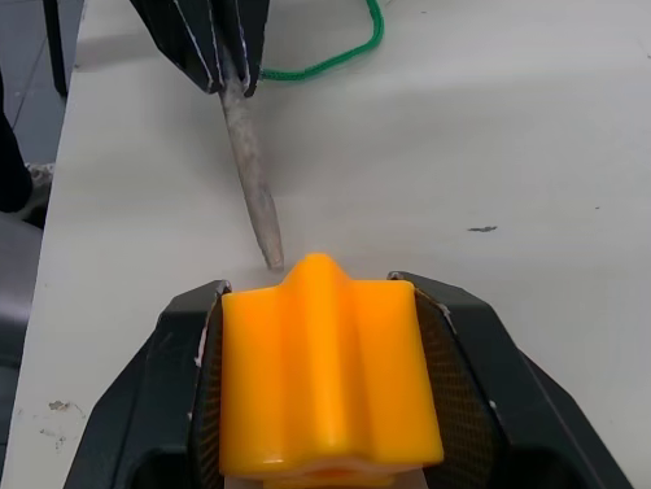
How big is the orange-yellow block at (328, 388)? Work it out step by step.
Physical size ≈ 3.7 cm
Edge pixels: (322, 254), (333, 485)
Apparent size = √((333 - 322)² + (485 - 254)²) = 231 px
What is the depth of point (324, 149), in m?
0.13
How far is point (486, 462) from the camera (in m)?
0.06
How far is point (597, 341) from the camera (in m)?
0.09
